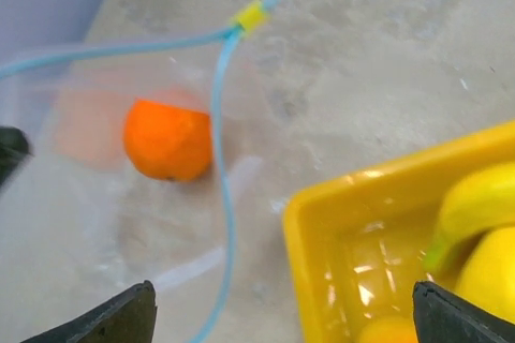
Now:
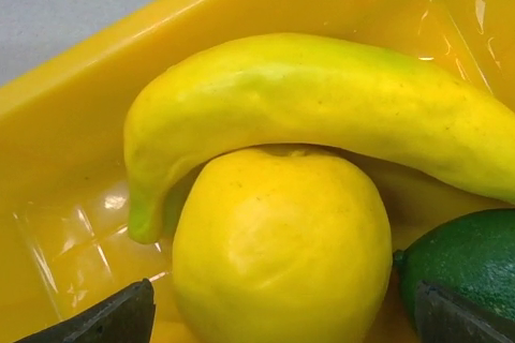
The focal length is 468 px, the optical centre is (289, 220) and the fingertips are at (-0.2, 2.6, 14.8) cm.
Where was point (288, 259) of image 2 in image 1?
out of view
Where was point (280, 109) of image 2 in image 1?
out of view
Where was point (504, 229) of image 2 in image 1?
out of view
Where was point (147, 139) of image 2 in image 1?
[464, 207]
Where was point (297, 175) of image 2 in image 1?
out of view
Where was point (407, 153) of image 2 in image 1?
out of view
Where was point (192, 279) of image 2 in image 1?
[479, 293]
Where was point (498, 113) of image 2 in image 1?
out of view
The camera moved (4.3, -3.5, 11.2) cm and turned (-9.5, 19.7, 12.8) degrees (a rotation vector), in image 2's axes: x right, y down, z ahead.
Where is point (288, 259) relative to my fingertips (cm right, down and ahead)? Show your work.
In image 1: out of view, so can't triangulate
Estimated depth ≈ 13.5 cm
Right of the camera = (x − centre x) × depth ÷ focal length = (288 − 289) × 13.5 ÷ 468 = 0.0 cm
Down from the camera = (y − centre y) × depth ÷ focal length = (259 − 220) × 13.5 ÷ 468 = 1.1 cm
From the fingertips = (right, down, depth) − fingertips = (0.0, 1.1, 13.5) − (-0.2, 2.6, 14.8) = (0.2, -1.5, -1.3) cm
Is that point where the fingertips would close? no
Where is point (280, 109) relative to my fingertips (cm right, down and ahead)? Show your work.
In image 1: out of view, so can't triangulate
Estimated depth ≈ 14.0 cm
Right of the camera = (x − centre x) × depth ÷ focal length = (280 − 289) × 14.0 ÷ 468 = -0.3 cm
Down from the camera = (y − centre y) × depth ÷ focal length = (109 − 220) × 14.0 ÷ 468 = -3.3 cm
From the fingertips = (right, down, depth) − fingertips = (-0.3, -3.3, 14.0) − (-0.2, 2.6, 14.8) = (-0.1, -5.9, -0.8) cm
Is that point where the fingertips would close? no
